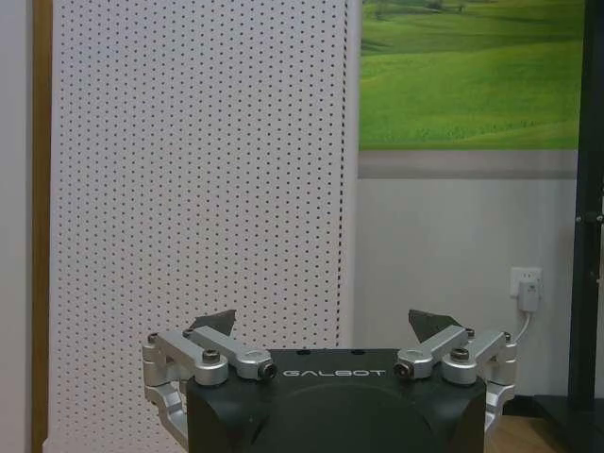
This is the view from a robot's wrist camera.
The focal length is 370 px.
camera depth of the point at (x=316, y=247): 60 cm
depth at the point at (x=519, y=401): 105 cm
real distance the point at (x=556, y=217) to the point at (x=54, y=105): 124 cm
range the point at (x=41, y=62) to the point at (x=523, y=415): 147 cm
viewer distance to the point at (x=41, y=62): 71 cm
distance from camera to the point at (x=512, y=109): 105 cm
